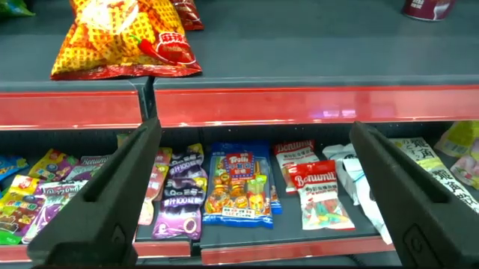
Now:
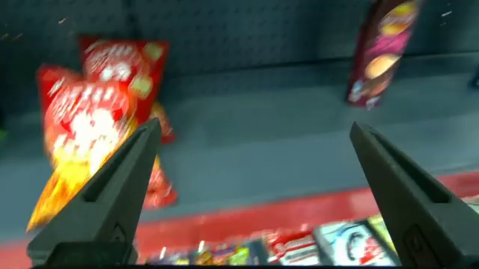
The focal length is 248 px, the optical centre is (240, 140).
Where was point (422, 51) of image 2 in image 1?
out of view
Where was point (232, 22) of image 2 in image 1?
out of view
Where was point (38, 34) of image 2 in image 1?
out of view
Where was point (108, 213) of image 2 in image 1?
on the gripper
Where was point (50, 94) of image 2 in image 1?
out of view
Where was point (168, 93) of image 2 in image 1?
out of view
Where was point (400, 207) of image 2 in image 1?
on the gripper
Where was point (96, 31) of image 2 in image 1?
out of view
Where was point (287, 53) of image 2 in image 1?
out of view
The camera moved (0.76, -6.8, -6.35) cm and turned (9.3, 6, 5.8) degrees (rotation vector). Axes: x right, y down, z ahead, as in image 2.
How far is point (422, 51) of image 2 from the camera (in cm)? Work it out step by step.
In image 1: out of view, so can't triangulate
Depth by eye ~ 56.7 cm
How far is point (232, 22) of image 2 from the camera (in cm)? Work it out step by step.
In image 1: out of view, so can't triangulate
Depth by eye ~ 44.7 cm
